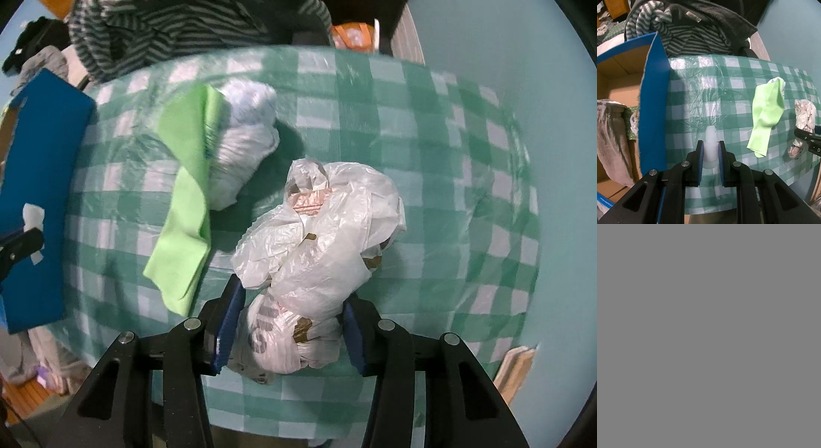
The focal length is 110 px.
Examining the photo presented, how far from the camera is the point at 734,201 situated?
0.175 metres

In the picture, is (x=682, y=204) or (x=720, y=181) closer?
(x=682, y=204)

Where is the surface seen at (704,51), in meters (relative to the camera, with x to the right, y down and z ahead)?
(-0.020, -0.266, 0.408)

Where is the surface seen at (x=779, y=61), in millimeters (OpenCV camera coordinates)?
(467, -342, 532)

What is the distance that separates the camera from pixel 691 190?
17.5 cm

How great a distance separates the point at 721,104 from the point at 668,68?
14.0 centimetres

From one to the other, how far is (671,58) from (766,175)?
0.287m

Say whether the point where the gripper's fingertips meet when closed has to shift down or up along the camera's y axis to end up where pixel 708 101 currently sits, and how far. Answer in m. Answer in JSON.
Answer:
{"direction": "up", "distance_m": 0.061}

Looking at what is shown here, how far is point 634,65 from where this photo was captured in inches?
7.29

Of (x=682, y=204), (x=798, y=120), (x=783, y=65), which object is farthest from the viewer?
(x=783, y=65)

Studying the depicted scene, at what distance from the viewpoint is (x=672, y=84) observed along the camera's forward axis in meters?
0.219

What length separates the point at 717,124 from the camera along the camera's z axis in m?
0.210

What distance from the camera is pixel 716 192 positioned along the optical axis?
178 millimetres

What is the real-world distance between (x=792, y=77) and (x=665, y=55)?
1.257 ft

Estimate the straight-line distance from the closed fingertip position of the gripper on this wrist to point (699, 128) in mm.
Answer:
79

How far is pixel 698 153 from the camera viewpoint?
0.092m

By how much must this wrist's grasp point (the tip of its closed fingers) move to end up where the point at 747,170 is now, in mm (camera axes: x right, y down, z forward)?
(28, 4, -62)

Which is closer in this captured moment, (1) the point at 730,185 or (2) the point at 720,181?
(1) the point at 730,185

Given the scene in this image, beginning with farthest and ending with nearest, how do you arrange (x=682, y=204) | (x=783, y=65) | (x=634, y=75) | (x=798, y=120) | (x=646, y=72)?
1. (x=783, y=65)
2. (x=634, y=75)
3. (x=798, y=120)
4. (x=646, y=72)
5. (x=682, y=204)

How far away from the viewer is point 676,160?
0.187 meters

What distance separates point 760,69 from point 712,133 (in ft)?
0.776

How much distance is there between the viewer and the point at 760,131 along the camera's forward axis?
21.0cm

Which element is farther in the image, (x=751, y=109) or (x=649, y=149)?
(x=751, y=109)

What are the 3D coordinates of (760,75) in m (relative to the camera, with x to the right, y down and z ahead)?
(0.139, -0.100, 0.247)

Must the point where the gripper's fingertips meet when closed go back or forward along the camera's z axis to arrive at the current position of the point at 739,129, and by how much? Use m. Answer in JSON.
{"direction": "forward", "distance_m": 0.083}

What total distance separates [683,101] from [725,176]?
0.173 metres

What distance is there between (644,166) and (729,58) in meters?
0.282
